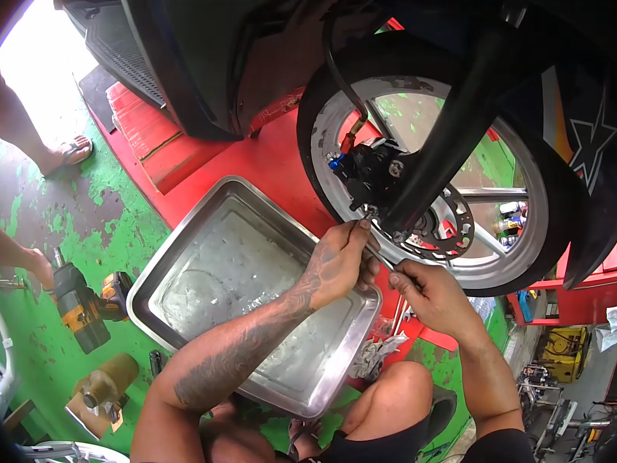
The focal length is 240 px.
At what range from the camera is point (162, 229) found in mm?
535

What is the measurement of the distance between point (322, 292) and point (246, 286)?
230mm

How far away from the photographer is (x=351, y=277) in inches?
10.64

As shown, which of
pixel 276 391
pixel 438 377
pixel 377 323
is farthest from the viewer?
pixel 438 377

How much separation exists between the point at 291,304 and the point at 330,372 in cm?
31.2

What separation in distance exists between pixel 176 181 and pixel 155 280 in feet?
0.61

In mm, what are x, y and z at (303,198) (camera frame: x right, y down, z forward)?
(-13, -76, 539)

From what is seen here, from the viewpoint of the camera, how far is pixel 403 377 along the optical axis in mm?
403

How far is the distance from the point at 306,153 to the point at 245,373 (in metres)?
0.34

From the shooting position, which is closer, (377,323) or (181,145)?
(181,145)

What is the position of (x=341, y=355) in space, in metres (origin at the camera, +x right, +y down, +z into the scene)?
(0.073, 0.278, 0.474)

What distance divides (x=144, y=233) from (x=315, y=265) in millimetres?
514

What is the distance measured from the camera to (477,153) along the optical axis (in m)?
1.23

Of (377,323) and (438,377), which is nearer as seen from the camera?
(377,323)

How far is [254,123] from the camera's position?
348 mm

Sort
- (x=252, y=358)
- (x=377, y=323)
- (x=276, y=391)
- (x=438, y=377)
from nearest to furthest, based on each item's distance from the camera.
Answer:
(x=252, y=358) < (x=276, y=391) < (x=377, y=323) < (x=438, y=377)

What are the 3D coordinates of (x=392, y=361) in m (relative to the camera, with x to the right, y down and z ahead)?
(0.232, 0.360, 0.556)

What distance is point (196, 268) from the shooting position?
41.2 cm

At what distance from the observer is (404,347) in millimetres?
568

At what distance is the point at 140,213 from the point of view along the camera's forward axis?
524mm

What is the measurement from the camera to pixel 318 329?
1.598 ft

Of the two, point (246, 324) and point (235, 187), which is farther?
point (235, 187)

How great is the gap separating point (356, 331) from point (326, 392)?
0.513ft
